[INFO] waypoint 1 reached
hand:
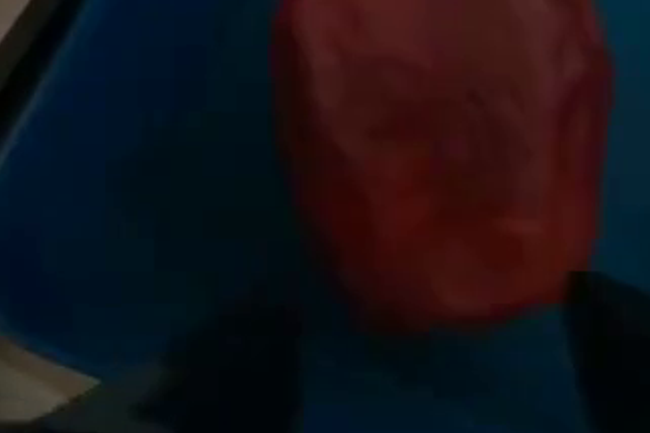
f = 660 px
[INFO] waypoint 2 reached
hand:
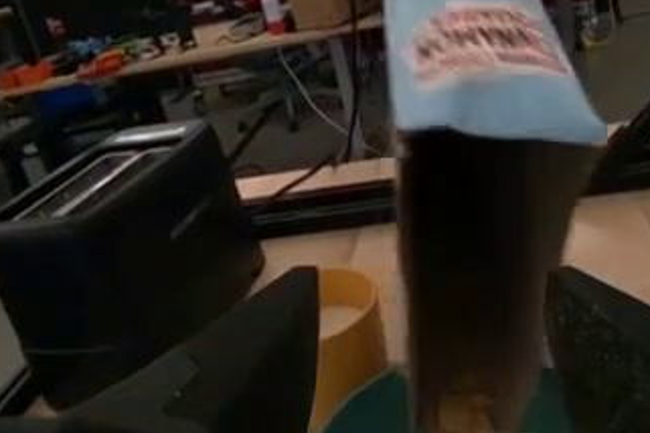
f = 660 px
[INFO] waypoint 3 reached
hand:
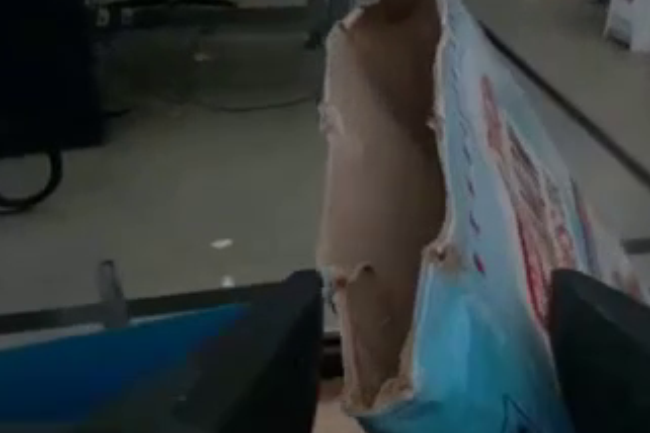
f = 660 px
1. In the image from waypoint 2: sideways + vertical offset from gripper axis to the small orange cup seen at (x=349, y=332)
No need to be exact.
left: 3 centimeters and down: 15 centimeters
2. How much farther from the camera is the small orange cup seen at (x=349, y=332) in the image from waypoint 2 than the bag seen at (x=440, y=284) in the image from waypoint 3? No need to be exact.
28 centimeters
